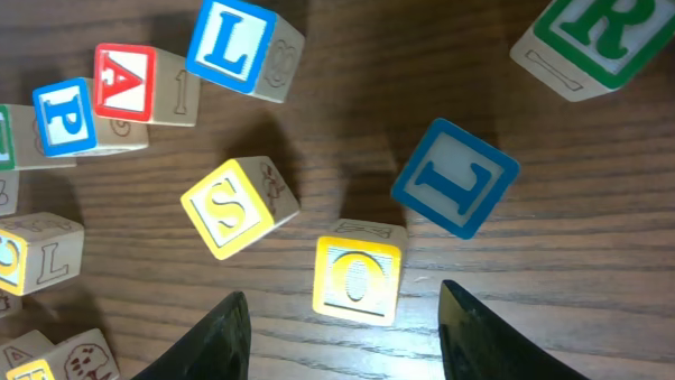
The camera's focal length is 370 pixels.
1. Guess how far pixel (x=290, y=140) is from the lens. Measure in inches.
6 in or so.
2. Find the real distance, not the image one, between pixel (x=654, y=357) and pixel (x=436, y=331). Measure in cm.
Looks like 8 cm.
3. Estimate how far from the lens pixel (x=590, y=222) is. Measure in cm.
Approximately 14 cm.
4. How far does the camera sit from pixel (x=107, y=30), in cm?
Approximately 18 cm.
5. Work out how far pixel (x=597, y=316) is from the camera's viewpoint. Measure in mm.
Pixel (x=597, y=316) sits about 138 mm away.
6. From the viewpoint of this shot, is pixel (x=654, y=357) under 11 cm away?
Nope
